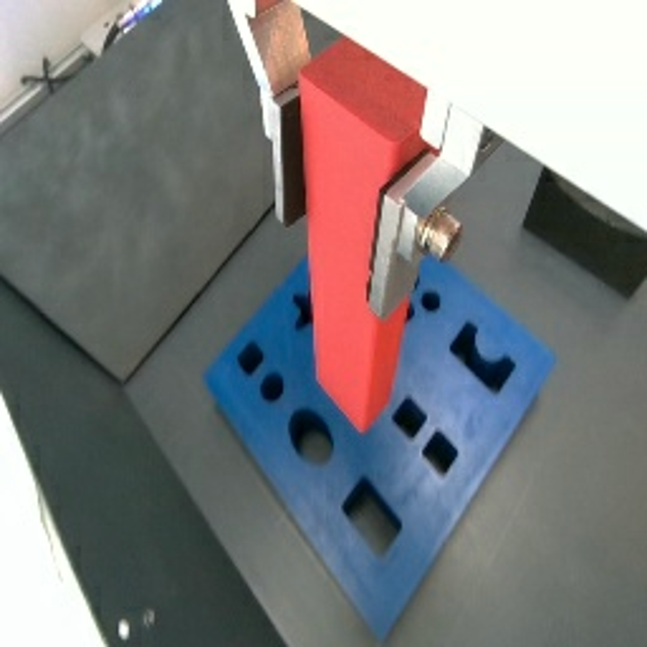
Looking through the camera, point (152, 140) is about 44 cm away.
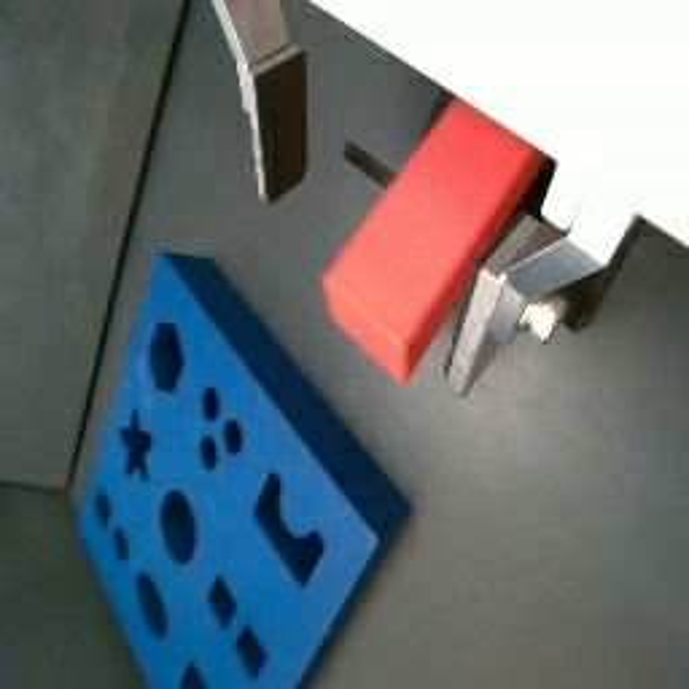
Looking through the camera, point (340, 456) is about 27 cm away.
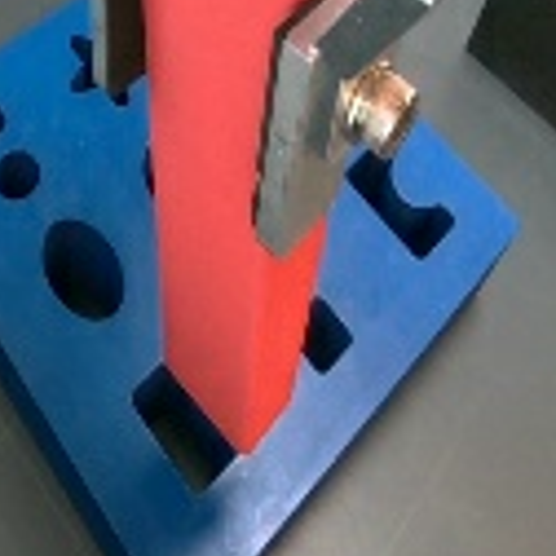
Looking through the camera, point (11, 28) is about 42 cm away.
